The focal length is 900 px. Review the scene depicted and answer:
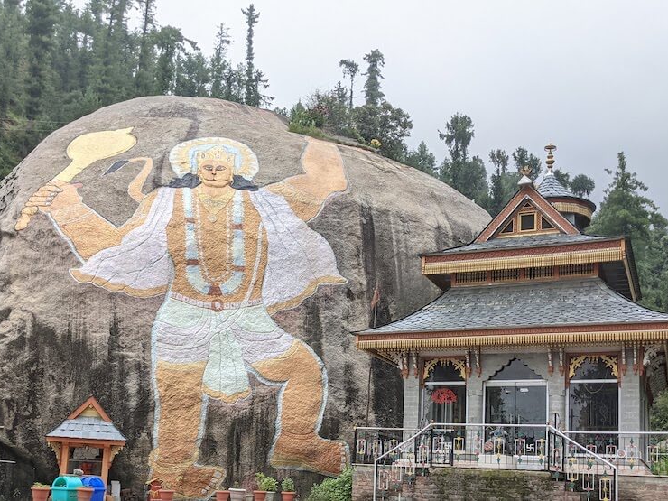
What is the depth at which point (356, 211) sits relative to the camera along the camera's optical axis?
3245 centimetres

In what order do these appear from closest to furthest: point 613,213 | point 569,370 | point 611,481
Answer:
point 611,481 → point 569,370 → point 613,213

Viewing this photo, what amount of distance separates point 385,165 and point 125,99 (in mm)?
26707

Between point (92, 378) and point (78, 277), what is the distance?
3.47 meters

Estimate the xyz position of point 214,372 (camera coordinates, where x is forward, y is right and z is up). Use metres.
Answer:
(28.53, -3.80, -3.87)

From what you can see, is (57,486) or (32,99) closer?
(57,486)

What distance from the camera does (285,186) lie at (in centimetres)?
3246

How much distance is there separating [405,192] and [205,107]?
29.4ft

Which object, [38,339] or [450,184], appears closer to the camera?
[38,339]

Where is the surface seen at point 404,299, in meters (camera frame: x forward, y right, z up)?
(31.87, 2.49, -1.72)

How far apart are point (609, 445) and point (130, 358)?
14.6 meters

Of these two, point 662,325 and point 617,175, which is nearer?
point 662,325

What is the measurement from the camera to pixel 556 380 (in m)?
22.9

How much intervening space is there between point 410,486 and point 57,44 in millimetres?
63137

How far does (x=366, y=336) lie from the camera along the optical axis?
79.0ft

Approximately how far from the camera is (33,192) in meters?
31.5

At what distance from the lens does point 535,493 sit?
1881cm

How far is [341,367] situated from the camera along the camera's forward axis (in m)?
29.4

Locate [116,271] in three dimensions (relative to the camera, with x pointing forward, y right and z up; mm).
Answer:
(29548, -7162, -685)

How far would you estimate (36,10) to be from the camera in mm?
65154

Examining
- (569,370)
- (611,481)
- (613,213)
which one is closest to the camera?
(611,481)

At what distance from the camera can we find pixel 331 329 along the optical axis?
2984 centimetres

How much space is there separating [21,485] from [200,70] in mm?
47730
